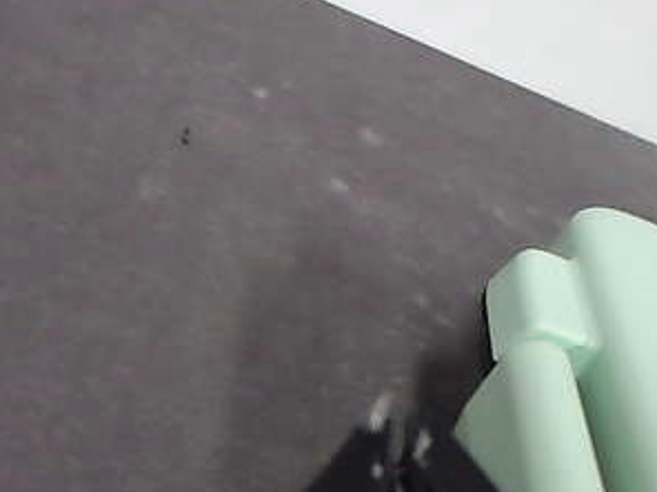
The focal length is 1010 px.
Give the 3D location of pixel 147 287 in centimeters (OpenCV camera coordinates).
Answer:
(-6.4, 1.4, 36.5)

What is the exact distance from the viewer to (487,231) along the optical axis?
1.678 feet

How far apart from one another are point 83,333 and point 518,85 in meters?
0.48

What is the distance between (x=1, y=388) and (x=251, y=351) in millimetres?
89

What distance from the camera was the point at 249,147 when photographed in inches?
18.95

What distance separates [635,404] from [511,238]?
0.26 m

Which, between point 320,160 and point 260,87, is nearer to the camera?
point 320,160

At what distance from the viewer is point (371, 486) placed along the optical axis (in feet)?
0.33

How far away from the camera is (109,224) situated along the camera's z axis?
38.5cm

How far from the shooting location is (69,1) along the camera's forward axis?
1.743 feet

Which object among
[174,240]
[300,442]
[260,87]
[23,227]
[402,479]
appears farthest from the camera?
[260,87]

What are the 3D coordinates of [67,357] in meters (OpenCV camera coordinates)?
(-0.080, 0.034, 0.320)

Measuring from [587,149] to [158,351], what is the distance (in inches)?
16.73

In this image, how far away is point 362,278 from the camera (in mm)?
427

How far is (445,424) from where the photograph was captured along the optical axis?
1.210 ft

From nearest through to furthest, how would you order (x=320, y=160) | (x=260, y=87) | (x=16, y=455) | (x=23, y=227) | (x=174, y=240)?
1. (x=16, y=455)
2. (x=23, y=227)
3. (x=174, y=240)
4. (x=320, y=160)
5. (x=260, y=87)

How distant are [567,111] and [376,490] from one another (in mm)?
667

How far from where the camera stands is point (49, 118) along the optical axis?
0.43 metres

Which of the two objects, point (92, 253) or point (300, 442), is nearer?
point (300, 442)

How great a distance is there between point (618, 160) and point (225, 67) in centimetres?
29.7

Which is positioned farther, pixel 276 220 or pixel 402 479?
pixel 276 220

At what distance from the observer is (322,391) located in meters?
0.36

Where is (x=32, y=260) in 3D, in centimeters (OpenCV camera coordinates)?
(-10.0, 0.5, 35.1)
